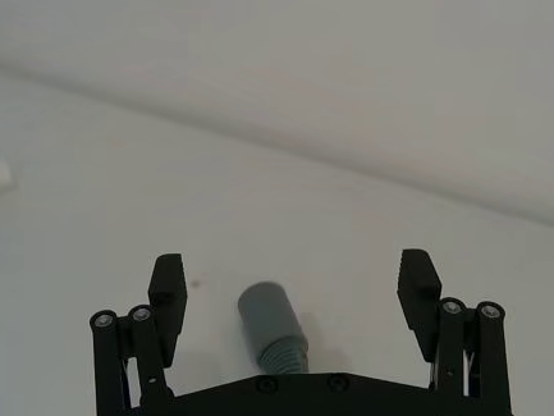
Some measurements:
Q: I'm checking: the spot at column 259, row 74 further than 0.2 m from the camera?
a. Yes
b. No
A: a
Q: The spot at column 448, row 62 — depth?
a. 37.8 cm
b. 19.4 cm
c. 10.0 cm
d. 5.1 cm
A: a
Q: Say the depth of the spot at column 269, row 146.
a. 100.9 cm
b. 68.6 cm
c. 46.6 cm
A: c
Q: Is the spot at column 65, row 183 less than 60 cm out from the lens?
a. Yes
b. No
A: a
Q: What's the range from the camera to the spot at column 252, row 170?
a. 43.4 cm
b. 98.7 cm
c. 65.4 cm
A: a
